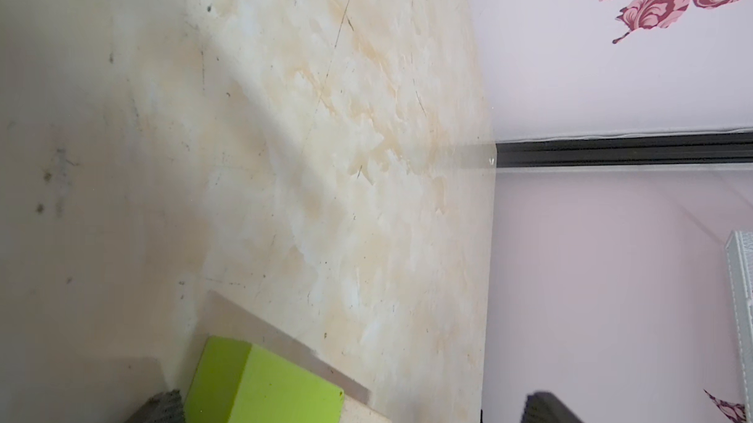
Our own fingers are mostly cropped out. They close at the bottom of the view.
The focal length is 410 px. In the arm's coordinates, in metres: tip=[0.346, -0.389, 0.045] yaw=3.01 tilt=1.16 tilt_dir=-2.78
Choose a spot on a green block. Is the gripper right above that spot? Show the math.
Green block: pixel (261, 409)
Going straight down, the gripper lands at: (266, 396)
Offset right in the picture ≈ -0.002 m
Offset up in the picture ≈ -0.002 m
Picture right, in the arm's axes = (cos(yaw), sin(yaw)) = (cos(3.01), sin(3.01)) = (-0.991, 0.131)
Picture up, in the arm's axes = (-sin(yaw), cos(yaw)) = (-0.131, -0.991)
Move = offset right × picture right + offset up × picture up = -0.002 × (-0.991, 0.131) + (-0.002) × (-0.131, -0.991) = (0.002, 0.002) m
Goal = tip + move = (0.346, -0.389) + (0.002, 0.002) = (0.348, -0.387) m
Length of the move = √(0.002² + 0.002²) = 0.003 m
Lined up (within 0.02 m)? 0.003 < 0.02, so yes
